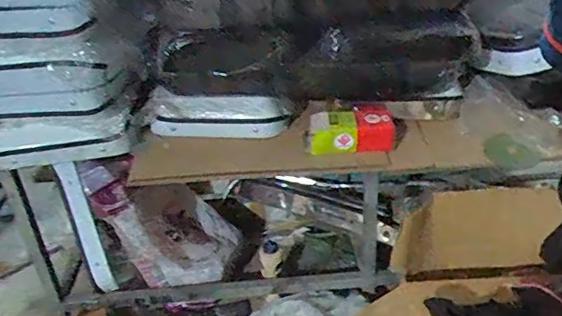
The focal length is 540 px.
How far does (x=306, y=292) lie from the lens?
142.3 centimetres

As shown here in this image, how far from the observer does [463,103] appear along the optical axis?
1.121 meters

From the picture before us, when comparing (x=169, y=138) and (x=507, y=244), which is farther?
(x=507, y=244)

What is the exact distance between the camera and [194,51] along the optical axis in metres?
1.040

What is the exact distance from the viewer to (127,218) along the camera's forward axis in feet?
4.358

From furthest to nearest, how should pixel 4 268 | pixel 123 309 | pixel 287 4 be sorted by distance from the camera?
pixel 4 268, pixel 123 309, pixel 287 4

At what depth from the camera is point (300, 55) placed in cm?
103.2

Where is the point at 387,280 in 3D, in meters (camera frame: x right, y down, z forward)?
(0.289, 0.333, 1.456)

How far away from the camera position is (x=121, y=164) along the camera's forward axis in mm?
1301

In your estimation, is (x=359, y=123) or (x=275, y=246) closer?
(x=359, y=123)

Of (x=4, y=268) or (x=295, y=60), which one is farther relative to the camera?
(x=4, y=268)

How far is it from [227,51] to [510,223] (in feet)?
2.609

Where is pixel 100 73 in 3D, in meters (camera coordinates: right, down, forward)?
(-0.342, -0.160, 1.015)

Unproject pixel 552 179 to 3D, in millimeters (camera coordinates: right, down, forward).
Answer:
(566, 44, 1116)

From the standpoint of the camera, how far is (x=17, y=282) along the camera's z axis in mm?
1712

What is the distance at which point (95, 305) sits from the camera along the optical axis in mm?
1379

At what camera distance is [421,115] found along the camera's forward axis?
1.114 meters

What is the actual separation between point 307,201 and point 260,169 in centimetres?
67.8

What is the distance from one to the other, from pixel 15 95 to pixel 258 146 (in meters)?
0.469

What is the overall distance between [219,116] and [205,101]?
0.132 ft

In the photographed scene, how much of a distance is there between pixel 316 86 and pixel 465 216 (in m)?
0.500

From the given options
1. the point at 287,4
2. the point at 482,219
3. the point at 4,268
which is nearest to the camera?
the point at 287,4

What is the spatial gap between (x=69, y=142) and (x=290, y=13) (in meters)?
0.518
